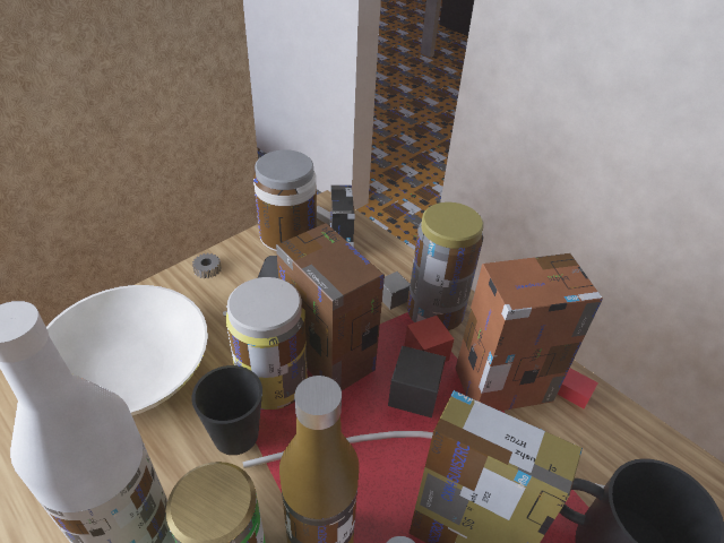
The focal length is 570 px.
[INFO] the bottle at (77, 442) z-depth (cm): 35.7
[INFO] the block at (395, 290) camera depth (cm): 72.1
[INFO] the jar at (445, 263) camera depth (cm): 62.8
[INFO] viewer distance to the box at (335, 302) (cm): 53.4
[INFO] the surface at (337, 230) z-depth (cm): 76.6
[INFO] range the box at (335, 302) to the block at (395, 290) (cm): 19.9
